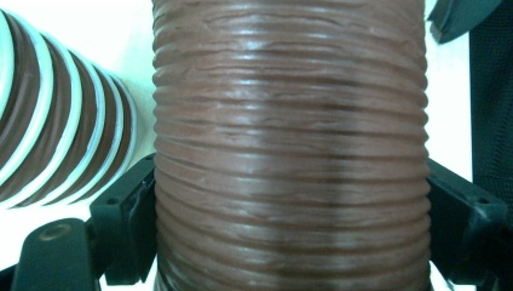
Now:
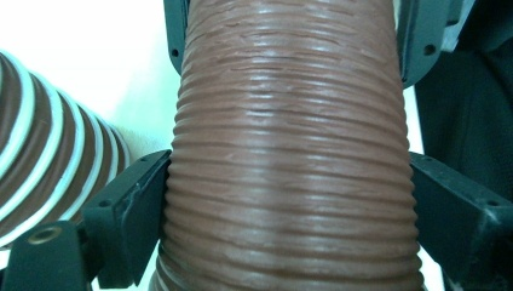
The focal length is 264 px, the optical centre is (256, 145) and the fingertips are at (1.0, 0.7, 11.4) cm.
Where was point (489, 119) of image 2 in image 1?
out of view
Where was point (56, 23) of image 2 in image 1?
out of view
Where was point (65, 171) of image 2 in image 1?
[66, 128]
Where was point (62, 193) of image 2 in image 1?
[65, 151]
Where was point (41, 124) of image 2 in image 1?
[27, 77]
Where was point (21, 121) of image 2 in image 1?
[1, 74]
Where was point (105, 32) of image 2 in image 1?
out of view
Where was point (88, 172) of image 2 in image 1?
[91, 130]
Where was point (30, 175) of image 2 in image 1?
[26, 133]
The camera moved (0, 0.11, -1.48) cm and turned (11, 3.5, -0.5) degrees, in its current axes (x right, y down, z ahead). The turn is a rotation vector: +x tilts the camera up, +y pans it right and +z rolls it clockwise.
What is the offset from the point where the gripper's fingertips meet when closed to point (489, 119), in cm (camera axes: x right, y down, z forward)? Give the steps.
Match in image 1: out of view, so can't triangulate
Depth ~ 21.6 cm
Right of the camera ~ 19.3 cm
Down from the camera ~ -2.2 cm
From the fingertips = (right, down, depth) - fingertips = (19.3, -2.2, 21.6) - (1.0, 0.7, 11.4) = (18.3, -2.9, 10.2) cm
Between the fingers? no
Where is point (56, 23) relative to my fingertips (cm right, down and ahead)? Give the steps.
Match in image 1: out of view, so can't triangulate
Depth ~ 22.7 cm
Right of the camera ~ -17.5 cm
Down from the camera ~ -10.6 cm
From the fingertips = (right, down, depth) - fingertips = (-17.5, -10.6, 22.7) - (1.0, 0.7, 11.4) = (-18.5, -11.3, 11.3) cm
Between the fingers? no
